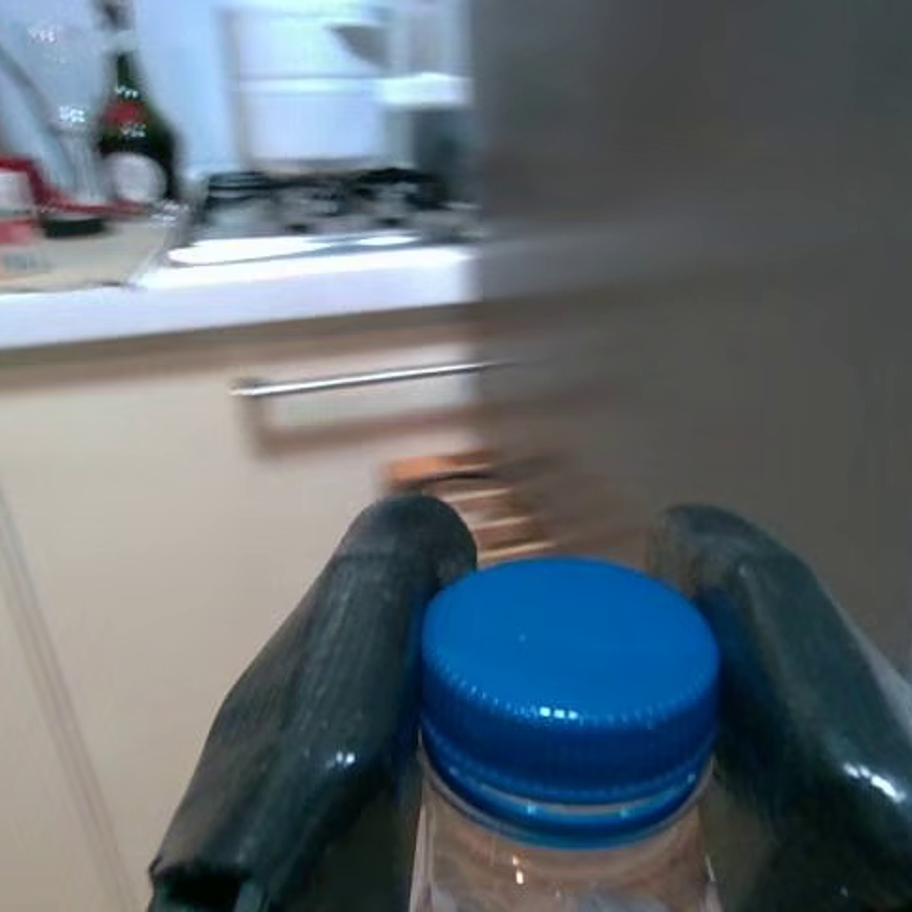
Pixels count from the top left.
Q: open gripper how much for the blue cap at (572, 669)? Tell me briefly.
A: Roughly 2.5 cm.
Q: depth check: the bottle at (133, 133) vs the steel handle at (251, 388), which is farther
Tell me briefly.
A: It's the bottle.
